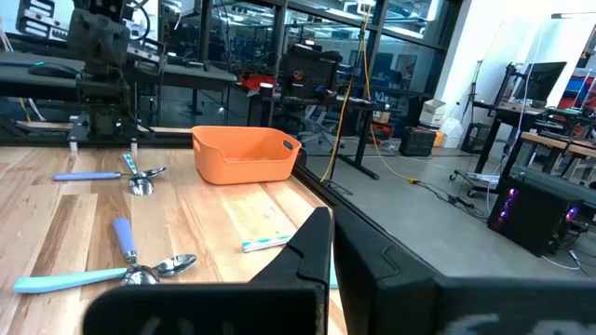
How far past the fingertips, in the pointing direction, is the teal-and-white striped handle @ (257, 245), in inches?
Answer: The teal-and-white striped handle @ (257, 245) is 9.5 in ahead.
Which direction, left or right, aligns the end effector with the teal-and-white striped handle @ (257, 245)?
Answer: Pretty sure it's left.
